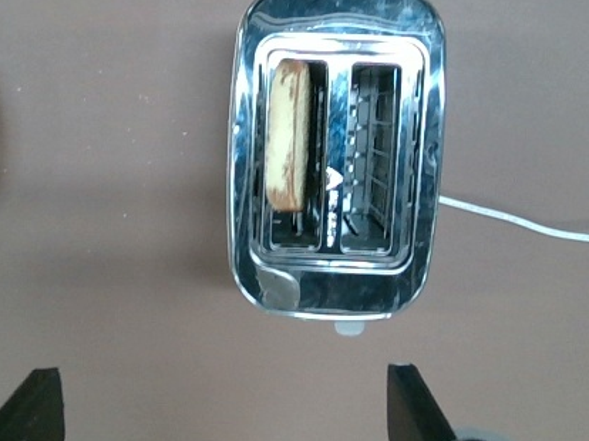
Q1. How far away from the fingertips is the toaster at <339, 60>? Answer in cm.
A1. 27.4 cm

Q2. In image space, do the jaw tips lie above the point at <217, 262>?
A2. no

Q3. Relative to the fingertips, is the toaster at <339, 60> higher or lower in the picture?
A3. higher

